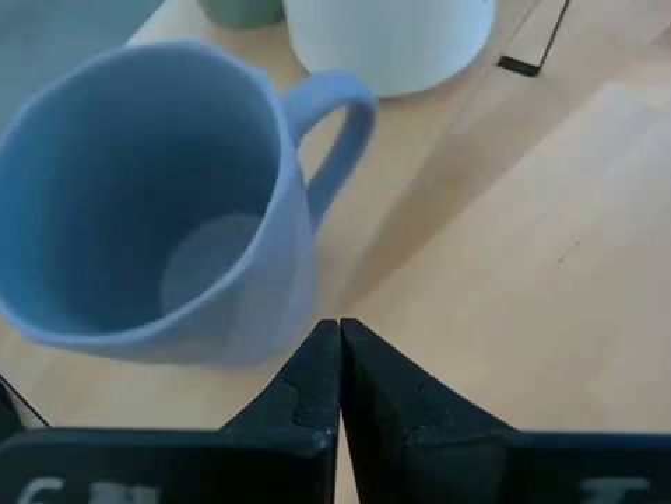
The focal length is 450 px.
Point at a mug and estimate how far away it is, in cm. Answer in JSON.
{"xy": [147, 210], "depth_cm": 16.3}
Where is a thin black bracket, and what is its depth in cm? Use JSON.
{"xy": [530, 69], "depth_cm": 39.7}
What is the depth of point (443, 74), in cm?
21.2
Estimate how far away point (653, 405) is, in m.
0.295
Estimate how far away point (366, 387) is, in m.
0.076
